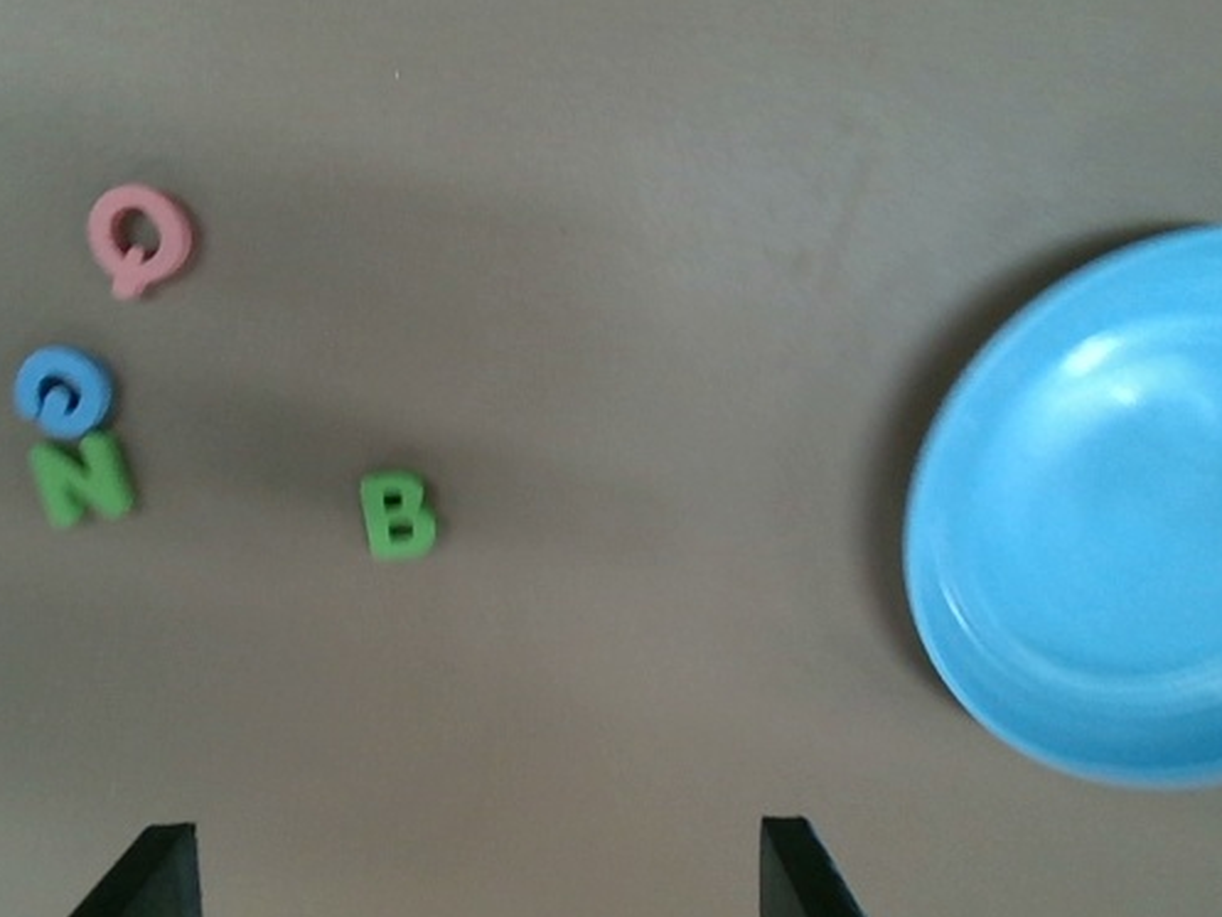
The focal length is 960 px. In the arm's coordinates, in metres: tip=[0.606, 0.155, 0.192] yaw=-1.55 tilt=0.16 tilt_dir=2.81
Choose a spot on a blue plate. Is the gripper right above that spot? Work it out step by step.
Blue plate: pixel (1112, 542)
Going straight down, the gripper lands at: (535, 513)
Error right in the image ≈ 0.208 m
Error up in the image ≈ -0.008 m
Image right, in the arm's axes = (cos(yaw), sin(yaw)) = (cos(-1.55), sin(-1.55)) = (0.021, -1.000)
Image up, in the arm's axes = (-sin(yaw), cos(yaw)) = (1.000, 0.021)
Move = error right * image right + error up * image up = 0.208 * (0.021, -1.000) + (-0.008) * (1.000, 0.021) = (-0.004, -0.208) m
Target = tip + move = (0.606, 0.155) + (-0.004, -0.208) = (0.602, -0.053) m
Distance to move = sqrt((-0.004)^2 + (-0.208)^2) = 0.208 m
Lined up (within 0.02 m)? 0.208 >= 0.02, so no
